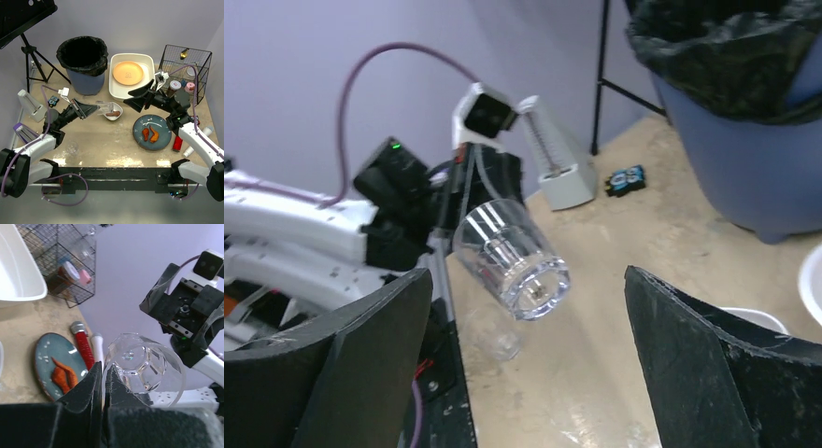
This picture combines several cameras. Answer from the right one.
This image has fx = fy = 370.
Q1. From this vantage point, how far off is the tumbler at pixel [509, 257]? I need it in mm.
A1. 235 millimeters.

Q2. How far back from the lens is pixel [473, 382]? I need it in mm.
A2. 533 millimeters.

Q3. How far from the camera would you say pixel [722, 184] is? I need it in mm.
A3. 406 millimeters.

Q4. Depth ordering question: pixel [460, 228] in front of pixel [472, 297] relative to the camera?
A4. Yes.

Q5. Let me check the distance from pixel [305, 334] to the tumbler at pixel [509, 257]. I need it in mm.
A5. 159 millimeters.

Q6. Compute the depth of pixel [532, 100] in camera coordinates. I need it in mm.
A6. 611 millimeters.

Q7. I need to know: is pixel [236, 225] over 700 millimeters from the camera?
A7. No.

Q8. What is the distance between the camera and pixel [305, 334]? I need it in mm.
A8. 80 millimeters.

